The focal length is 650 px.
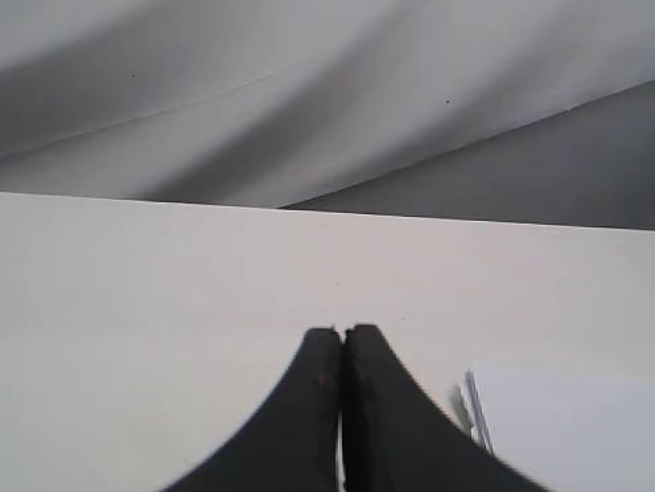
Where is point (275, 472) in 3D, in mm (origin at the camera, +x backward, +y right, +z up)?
(-70, -5, -24)

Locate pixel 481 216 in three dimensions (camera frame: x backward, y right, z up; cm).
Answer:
(-101.0, 24.0, 4.6)

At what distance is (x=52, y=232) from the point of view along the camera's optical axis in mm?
624

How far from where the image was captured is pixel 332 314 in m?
0.527

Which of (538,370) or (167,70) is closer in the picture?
(538,370)

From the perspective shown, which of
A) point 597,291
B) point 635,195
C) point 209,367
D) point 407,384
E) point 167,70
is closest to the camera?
point 407,384

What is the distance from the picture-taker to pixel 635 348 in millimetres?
513

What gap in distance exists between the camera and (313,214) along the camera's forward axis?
2.295 feet

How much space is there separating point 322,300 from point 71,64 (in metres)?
0.508

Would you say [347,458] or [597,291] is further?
[597,291]

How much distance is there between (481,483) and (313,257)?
1.791 feet

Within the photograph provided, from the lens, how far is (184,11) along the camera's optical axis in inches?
32.13

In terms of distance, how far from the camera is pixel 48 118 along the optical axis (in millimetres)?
856

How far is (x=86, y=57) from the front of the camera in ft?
2.713

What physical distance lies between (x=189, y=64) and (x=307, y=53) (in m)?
0.154

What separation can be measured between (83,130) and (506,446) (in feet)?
2.282

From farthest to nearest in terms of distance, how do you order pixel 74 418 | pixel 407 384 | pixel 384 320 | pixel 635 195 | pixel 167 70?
1. pixel 635 195
2. pixel 167 70
3. pixel 384 320
4. pixel 74 418
5. pixel 407 384

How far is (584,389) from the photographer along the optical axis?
0.453 meters

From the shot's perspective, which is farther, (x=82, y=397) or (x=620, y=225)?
(x=620, y=225)

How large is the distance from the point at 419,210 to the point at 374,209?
2.77 inches

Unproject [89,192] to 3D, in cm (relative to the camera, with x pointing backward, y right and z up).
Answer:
(-91.2, -33.1, 7.5)

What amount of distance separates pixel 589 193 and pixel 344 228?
20.23 inches

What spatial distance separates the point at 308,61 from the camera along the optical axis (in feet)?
2.825
